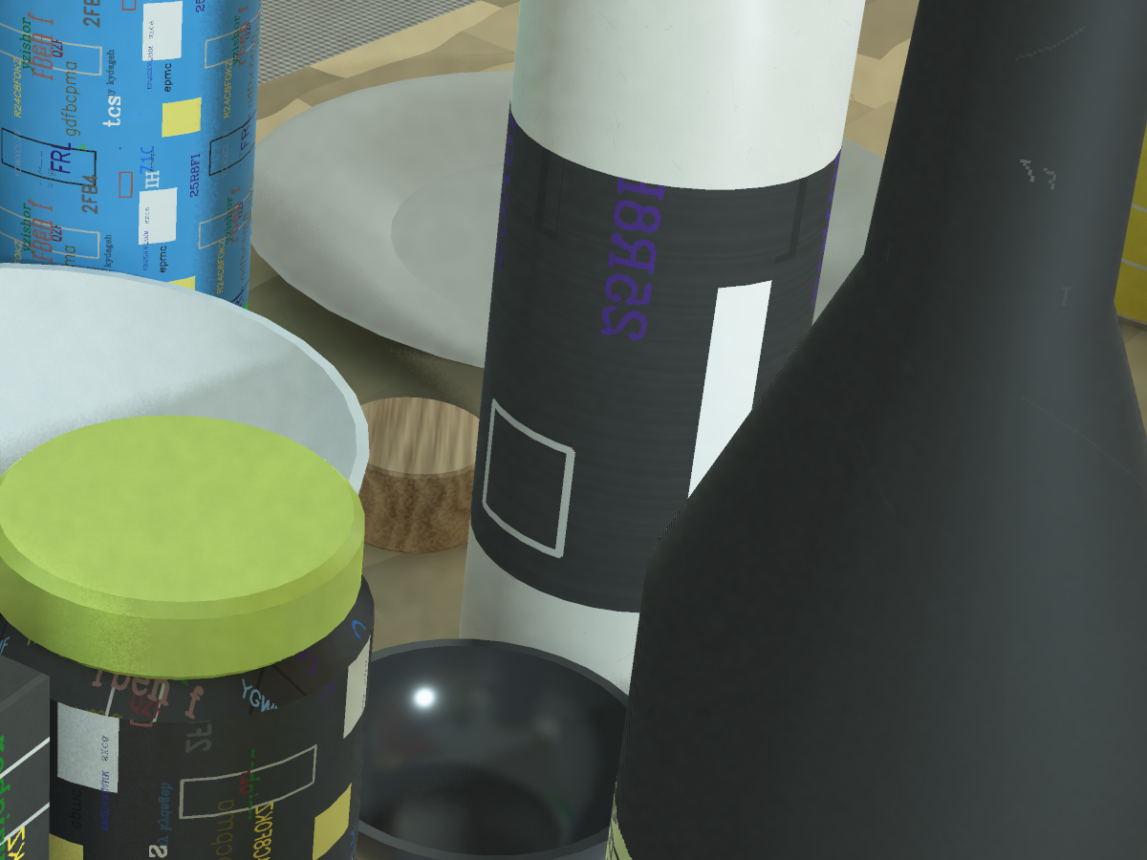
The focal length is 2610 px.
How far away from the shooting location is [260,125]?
93.7 cm

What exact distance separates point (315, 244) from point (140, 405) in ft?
0.523

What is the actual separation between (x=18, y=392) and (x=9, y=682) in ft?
1.004

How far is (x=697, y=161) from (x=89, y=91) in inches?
7.27

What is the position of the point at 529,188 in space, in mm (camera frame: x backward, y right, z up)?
(-580, -10, 54)

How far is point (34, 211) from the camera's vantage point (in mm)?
683

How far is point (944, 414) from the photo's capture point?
0.318m

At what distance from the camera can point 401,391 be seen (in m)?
0.778

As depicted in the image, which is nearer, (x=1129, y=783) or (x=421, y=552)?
(x=1129, y=783)

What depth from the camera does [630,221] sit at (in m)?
0.566

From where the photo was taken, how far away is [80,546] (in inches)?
16.57

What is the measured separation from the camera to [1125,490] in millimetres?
328

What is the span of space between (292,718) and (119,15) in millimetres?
281

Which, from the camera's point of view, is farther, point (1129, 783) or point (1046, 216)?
point (1129, 783)

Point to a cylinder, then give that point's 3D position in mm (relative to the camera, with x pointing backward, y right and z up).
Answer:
(418, 474), at (-689, -41, -12)

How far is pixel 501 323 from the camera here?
0.604 meters

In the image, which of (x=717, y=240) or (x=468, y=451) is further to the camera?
(x=468, y=451)

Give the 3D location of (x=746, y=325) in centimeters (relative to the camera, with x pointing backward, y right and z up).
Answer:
(-58.3, 3.9, 2.3)
